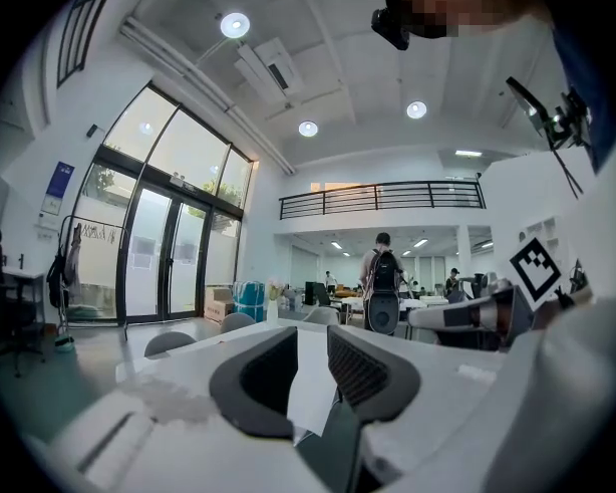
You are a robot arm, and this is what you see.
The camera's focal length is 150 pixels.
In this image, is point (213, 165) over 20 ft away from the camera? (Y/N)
N
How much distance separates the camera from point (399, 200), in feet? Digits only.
11.3
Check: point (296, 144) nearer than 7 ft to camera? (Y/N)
N
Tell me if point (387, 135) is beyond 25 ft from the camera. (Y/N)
N
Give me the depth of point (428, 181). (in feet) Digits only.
10.2
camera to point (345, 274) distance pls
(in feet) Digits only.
23.9
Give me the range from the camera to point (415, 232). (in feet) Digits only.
12.2
